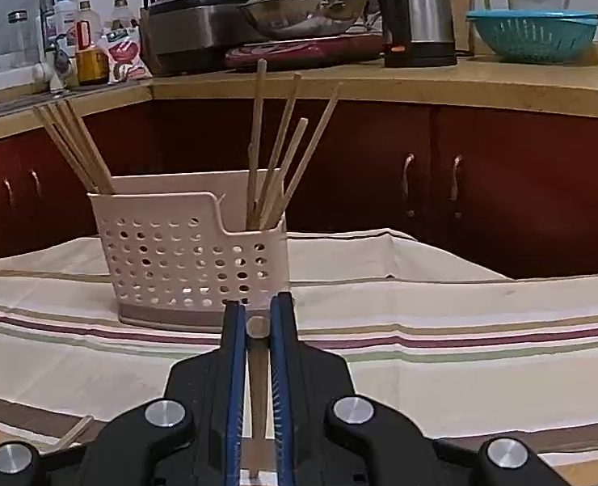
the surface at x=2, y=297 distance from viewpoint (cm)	55.5
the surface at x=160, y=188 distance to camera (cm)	49.0
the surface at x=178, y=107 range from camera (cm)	110.2
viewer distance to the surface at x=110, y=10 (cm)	135.1
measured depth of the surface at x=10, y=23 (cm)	132.8
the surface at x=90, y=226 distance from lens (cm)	107.5
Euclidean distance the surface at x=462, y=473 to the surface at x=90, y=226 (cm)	112.5
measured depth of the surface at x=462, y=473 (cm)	7.2
